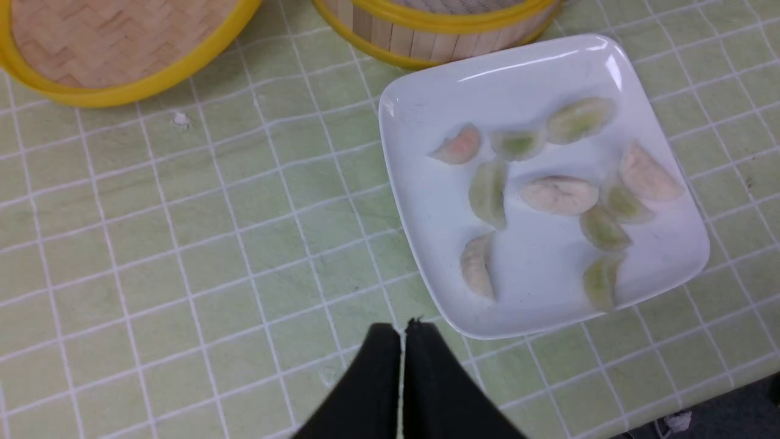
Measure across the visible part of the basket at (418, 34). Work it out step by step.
Real size ≈ 17.8 cm
Opposite edges: (339, 34), (540, 34)
Apparent size = 540 - 339 = 201 px
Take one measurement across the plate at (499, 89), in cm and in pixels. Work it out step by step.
Real size ≈ 23.6 cm
Opposite edges: (501, 52), (575, 321)
Apparent size = sqrt((575 - 501)^2 + (321 - 52)^2) = 279 px
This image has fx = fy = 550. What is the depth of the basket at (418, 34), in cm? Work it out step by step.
Depth = focal length * real size / apparent size = 550 * 17.8 / 201 = 48.7 cm
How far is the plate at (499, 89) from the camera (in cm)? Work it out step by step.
Depth = focal length * real size / apparent size = 550 * 23.6 / 279 = 46.5 cm
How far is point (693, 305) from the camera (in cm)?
45.5
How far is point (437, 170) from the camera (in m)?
0.46
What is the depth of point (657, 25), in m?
0.52
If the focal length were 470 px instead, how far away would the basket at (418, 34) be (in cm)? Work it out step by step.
Depth = focal length * real size / apparent size = 470 * 17.8 / 201 = 41.6 cm
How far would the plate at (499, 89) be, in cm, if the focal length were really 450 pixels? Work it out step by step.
Depth = focal length * real size / apparent size = 450 * 23.6 / 279 = 38.1 cm
